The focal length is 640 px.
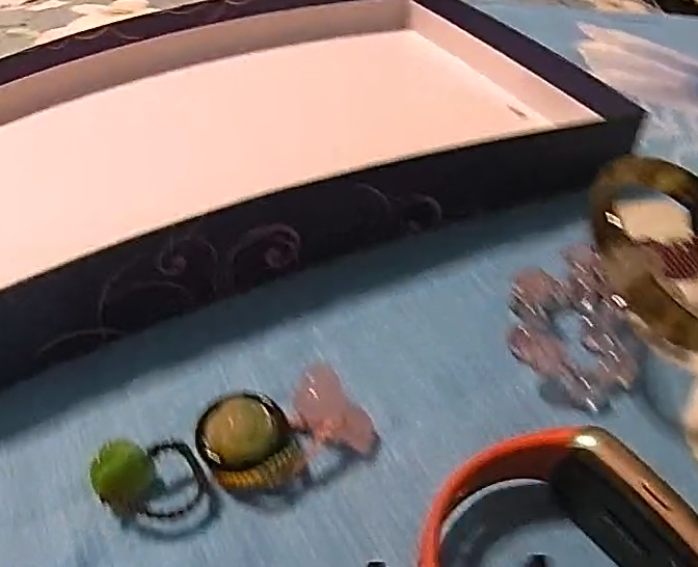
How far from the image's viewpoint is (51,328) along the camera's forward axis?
0.515ft

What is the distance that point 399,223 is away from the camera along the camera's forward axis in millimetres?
200

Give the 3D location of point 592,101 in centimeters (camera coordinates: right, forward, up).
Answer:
(9.9, 25.1, 8.1)

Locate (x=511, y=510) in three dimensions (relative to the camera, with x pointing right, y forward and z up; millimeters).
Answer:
(36, 135, -51)

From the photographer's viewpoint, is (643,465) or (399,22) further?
(399,22)

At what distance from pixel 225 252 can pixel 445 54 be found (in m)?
0.209

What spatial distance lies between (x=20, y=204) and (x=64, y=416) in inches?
4.28

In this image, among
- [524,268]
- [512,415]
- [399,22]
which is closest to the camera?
[512,415]

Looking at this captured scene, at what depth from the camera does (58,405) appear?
0.155 meters

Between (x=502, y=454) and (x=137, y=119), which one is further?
(x=137, y=119)

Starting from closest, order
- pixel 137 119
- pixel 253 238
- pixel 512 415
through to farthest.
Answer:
1. pixel 512 415
2. pixel 253 238
3. pixel 137 119

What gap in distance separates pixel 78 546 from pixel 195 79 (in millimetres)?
230

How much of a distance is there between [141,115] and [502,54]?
168mm

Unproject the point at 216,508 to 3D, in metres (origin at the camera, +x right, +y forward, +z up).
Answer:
(-0.031, 0.135, -0.049)

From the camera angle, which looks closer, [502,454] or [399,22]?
[502,454]

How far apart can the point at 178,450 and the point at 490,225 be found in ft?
0.416

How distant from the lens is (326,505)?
136 mm

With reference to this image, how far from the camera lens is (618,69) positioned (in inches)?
13.32

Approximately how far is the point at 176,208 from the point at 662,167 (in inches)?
6.10

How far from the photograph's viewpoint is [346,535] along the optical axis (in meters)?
0.130

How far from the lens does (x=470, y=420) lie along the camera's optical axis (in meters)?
0.154

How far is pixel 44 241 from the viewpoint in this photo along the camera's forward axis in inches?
8.08

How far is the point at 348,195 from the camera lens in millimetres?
183
